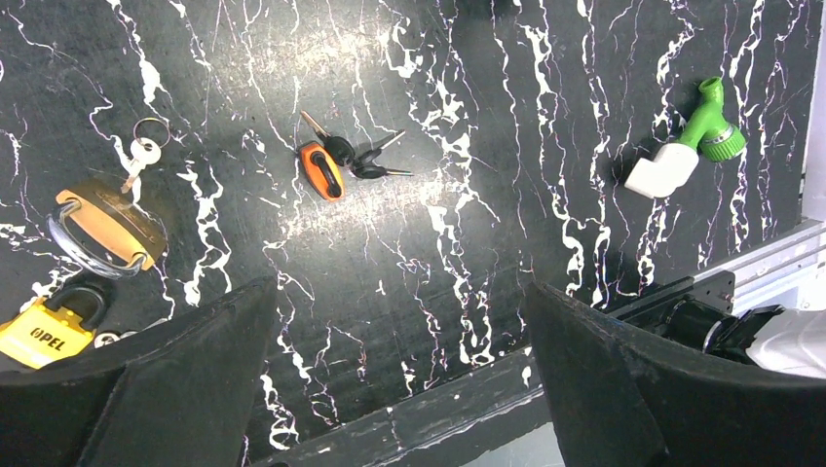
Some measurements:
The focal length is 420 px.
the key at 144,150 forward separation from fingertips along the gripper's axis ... 15.8 centimeters.
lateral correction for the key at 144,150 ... Left: 18.5 centimeters.
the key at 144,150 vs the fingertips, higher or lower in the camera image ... Higher.
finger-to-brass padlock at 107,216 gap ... 21.8 centimeters.
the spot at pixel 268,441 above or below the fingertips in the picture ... Below.
